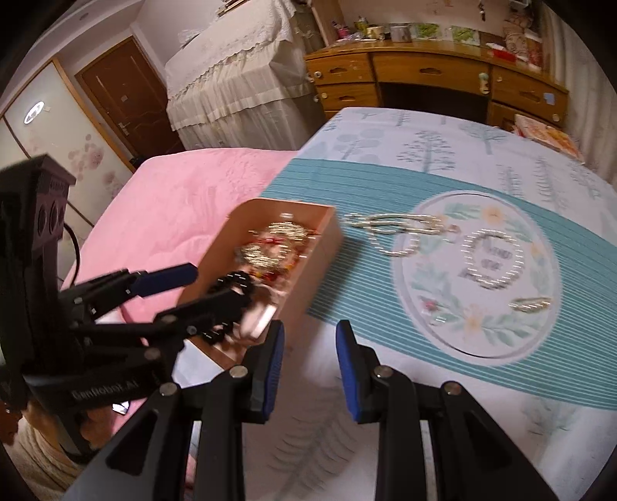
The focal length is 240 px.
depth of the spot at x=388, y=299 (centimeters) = 20.7
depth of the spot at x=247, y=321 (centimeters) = 21.7
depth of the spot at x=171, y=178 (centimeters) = 89.1
